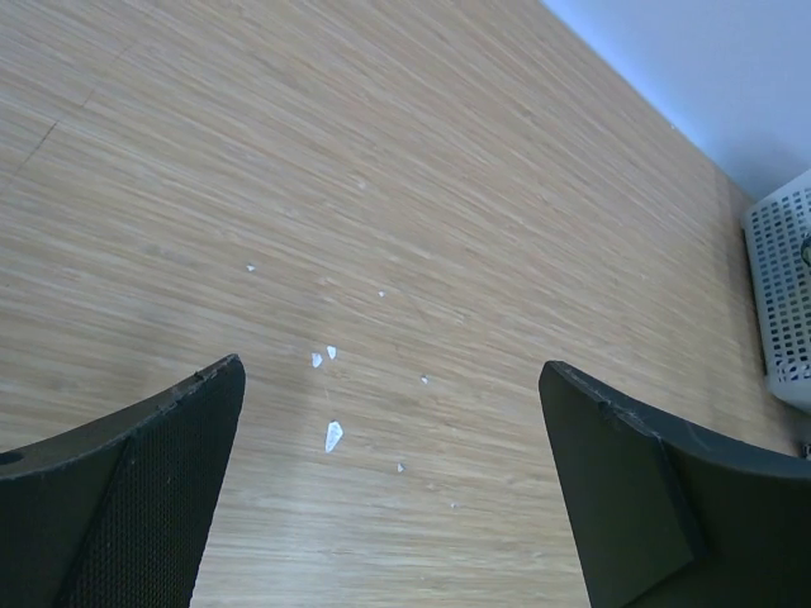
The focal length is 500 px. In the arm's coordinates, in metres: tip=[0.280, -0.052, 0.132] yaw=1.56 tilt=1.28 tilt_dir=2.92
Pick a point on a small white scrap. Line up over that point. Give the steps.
Small white scrap: pixel (333, 431)
Where the gripper would land: (254, 412)
Offset right in the image ~ 0.045 m
Offset up in the image ~ -0.007 m
Image right, in the arm's axes = (cos(yaw), sin(yaw)) = (cos(1.56), sin(1.56)) = (0.011, 1.000)
Image up, in the arm's axes = (-sin(yaw), cos(yaw)) = (-1.000, 0.011)
Move = offset right * image right + offset up * image up = 0.045 * (0.011, 1.000) + (-0.007) * (-1.000, 0.011) = (0.007, 0.045) m
Goal = tip + move = (0.280, -0.052) + (0.007, 0.045) = (0.287, -0.007) m
Length of the move = sqrt(0.007**2 + 0.045**2) = 0.046 m
Lined up already (within 0.02 m)? 0.046 >= 0.02, so no
